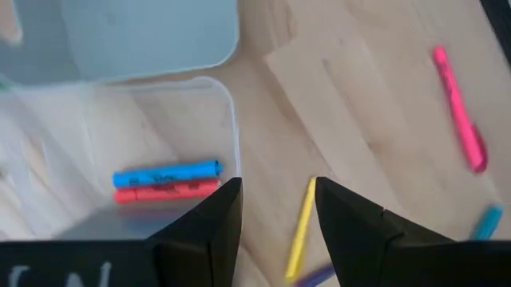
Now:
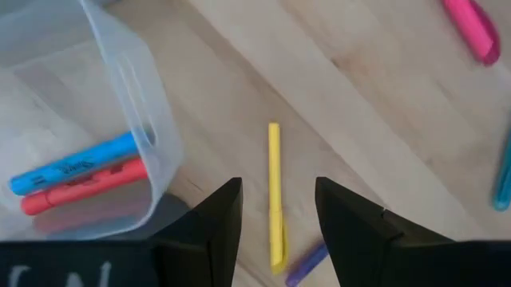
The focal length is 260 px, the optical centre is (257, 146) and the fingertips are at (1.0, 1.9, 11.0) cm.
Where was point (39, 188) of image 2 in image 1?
[131, 186]
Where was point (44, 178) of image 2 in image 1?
[138, 179]
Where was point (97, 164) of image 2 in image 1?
[179, 179]
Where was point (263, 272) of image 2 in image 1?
[278, 280]
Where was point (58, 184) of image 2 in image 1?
[146, 186]
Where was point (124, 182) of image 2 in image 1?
[197, 196]
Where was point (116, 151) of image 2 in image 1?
[198, 173]
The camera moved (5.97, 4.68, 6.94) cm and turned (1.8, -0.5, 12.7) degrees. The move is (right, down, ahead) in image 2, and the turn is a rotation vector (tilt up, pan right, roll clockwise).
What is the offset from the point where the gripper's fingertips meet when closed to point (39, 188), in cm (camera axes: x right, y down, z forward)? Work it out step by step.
Match in image 1: (131, 186)
Lens distortion: small
Without the rotation = (131, 186) rotated by (-1.8, 0.5, -12.7) degrees = (146, 221)
Disparity in x = 146 - 39 = 107 px
Pixels from centre = 146 - 257 = -111 px
Depth = (focal length * move right - pixels from centre * move ahead) / disparity = (260 * 5.97 - (-111) * 6.94) / 107 = (1552.2 - (-770.34)) / 107 = 2322.54 / 107 = 21.7 cm
Right of the camera ~ -18.5 cm
Down from the camera ~ 3.6 cm
Offset = (right, down, depth) - fingertips = (-18.5, 3.6, 21.7) - (1.0, 1.9, 11.0) = (-19.5, 1.7, 10.7) cm
Between the fingers? no
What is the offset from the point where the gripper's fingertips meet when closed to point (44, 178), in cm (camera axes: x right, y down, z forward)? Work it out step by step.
Match in image 1: (138, 179)
Lens distortion: small
Without the rotation = (138, 179) rotated by (-1.8, 0.5, -12.7) degrees = (151, 212)
Disparity in x = 151 - 44 = 107 px
Pixels from centre = 151 - 257 = -106 px
Depth = (focal length * move right - pixels from centre * move ahead) / disparity = (260 * 5.97 - (-106) * 6.94) / 107 = (1552.2 - (-735.64)) / 107 = 2287.84 / 107 = 21.4 cm
Right of the camera ~ -17.8 cm
Down from the camera ~ 2.7 cm
Offset = (right, down, depth) - fingertips = (-17.8, 2.7, 21.4) - (1.0, 1.9, 11.0) = (-18.8, 0.8, 10.4) cm
Between the fingers? no
